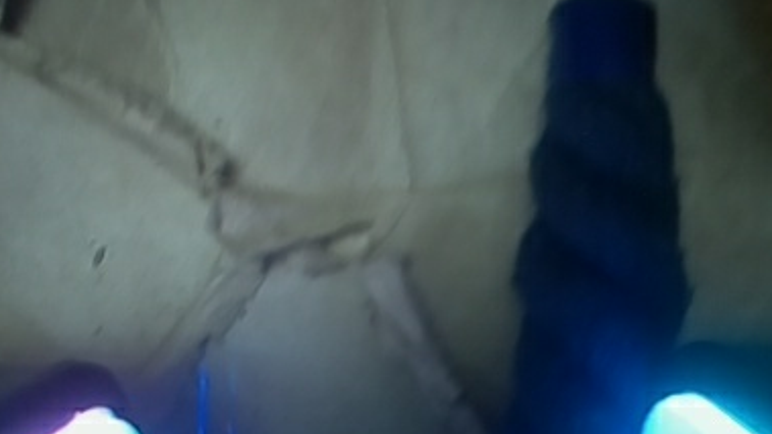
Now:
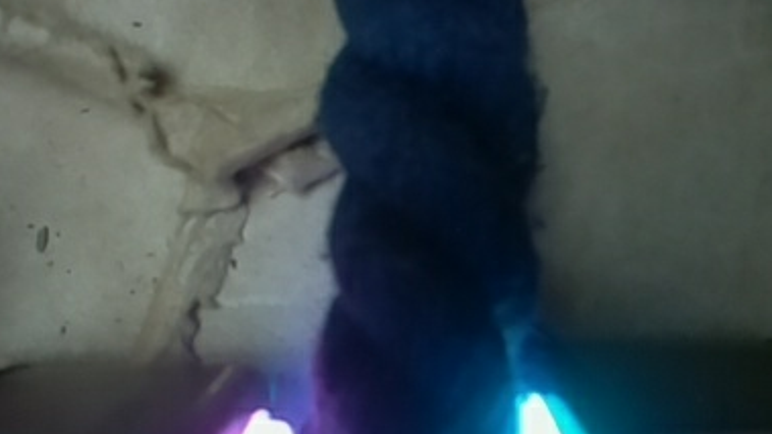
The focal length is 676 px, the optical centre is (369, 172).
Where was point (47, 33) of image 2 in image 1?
[154, 124]
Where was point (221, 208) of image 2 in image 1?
[244, 273]
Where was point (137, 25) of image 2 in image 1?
[218, 121]
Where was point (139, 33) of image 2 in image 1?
[218, 129]
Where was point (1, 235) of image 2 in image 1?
[69, 246]
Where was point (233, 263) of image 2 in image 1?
[242, 314]
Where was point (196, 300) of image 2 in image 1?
[208, 335]
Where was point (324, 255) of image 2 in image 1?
[313, 328]
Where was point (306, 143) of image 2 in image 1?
[323, 242]
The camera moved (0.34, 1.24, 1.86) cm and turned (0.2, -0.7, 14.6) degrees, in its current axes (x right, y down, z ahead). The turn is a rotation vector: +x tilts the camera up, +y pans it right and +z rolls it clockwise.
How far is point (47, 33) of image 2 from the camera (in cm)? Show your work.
Match in image 1: (154, 124)
Lens distortion: small
Without the rotation = (154, 124) rotated by (-0.2, 0.7, -14.6) degrees = (158, 181)
Disparity in y = 181 - 33 = 148 px
Pixels from centre = 181 - 172 = 9 px
Depth = (focal length · move down - pixels from centre · move ahead) / disparity = (676 · 1.24 - 9 · 1.86) / 148 = (838.24 - 16.74) / 148 = 821.5 / 148 = 5.6 cm
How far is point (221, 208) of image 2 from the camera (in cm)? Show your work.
Match in image 1: (244, 273)
Lens distortion: small
Without the rotation = (244, 273) rotated by (-0.2, 0.7, -14.6) degrees = (282, 302)
Disparity in y = 302 - 208 = 94 px
Pixels from centre = 302 - 172 = 130 px
Depth = (focal length · move down - pixels from centre · move ahead) / disparity = (676 · 1.24 - 130 · 1.86) / 94 = (838.24 - 241.8) / 94 = 596.44 / 94 = 6.3 cm
